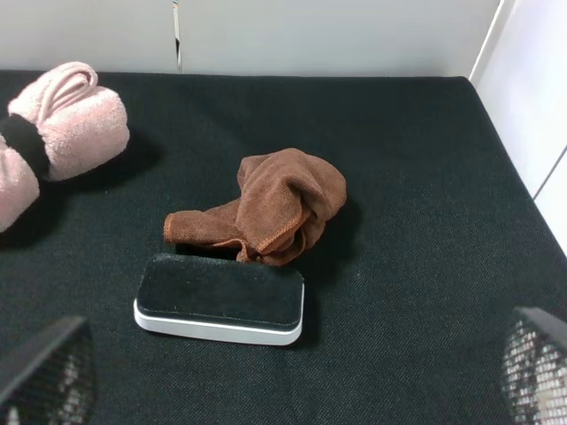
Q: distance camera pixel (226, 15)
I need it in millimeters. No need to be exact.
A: 635 mm
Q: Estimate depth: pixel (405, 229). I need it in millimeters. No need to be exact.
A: 519 mm
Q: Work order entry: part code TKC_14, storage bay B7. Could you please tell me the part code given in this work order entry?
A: TKC_14
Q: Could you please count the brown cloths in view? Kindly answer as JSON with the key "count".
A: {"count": 1}
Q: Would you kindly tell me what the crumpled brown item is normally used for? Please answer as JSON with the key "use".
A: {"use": "wiping or drying surfaces"}
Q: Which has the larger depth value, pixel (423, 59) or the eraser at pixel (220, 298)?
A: pixel (423, 59)
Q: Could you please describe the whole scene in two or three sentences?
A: A crumpled brown cloth lies on a dark surface, just behind a rounded block with a black top and a white base. At the left edge is a rolled pink fluffy item with a black band around it. Pale panels stand behind and to the right, and blurry gripper parts show in the lower corners.
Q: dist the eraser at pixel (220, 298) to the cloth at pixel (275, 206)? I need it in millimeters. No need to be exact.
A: 82 mm
